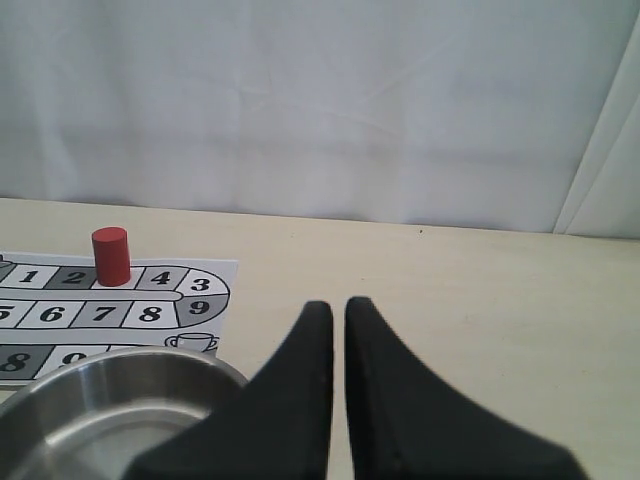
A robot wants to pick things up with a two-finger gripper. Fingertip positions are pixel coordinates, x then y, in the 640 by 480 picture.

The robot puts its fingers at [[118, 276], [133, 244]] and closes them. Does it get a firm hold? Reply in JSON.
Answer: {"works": true}

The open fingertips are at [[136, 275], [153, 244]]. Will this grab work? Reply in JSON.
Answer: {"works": false, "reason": "misses"}

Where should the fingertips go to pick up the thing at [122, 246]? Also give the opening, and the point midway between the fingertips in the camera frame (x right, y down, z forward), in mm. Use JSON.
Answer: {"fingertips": [[84, 263], [139, 256]], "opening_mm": 55, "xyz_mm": [-223, 44, 536]}

